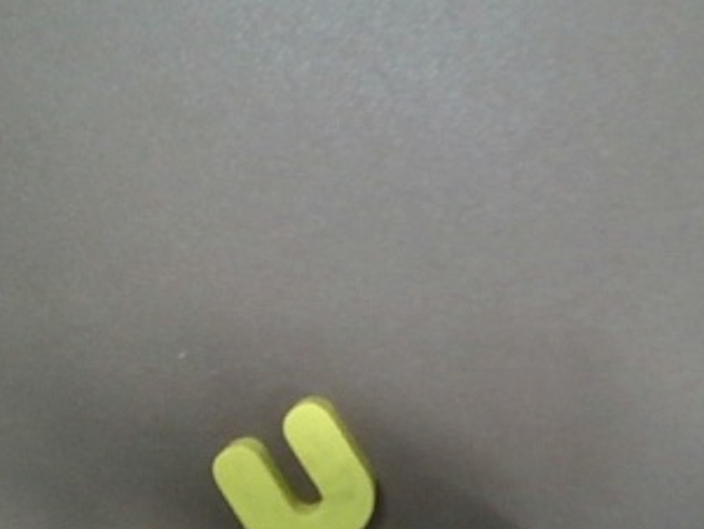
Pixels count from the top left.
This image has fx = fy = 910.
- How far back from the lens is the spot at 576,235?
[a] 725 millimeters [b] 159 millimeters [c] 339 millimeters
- b
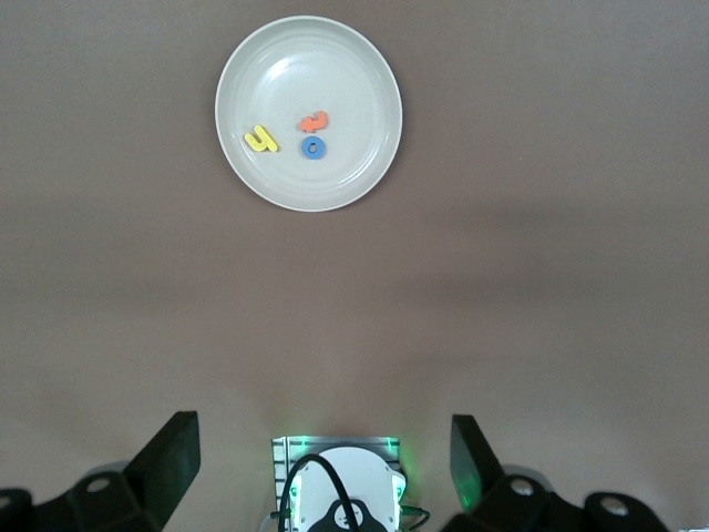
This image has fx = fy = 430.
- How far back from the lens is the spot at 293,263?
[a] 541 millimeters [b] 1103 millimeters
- a
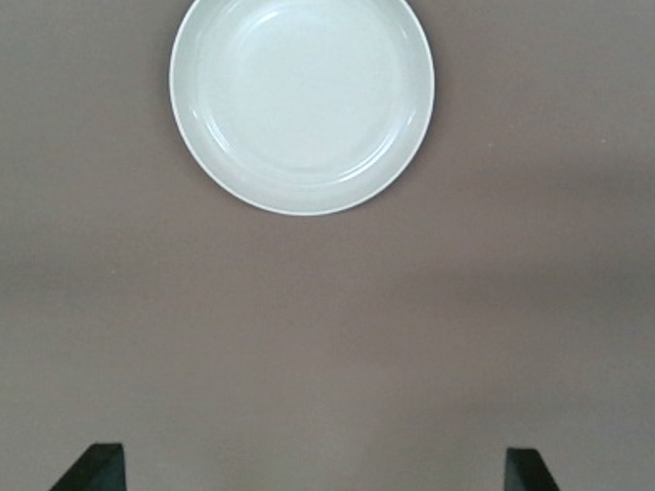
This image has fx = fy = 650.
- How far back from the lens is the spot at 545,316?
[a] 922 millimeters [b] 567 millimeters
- b
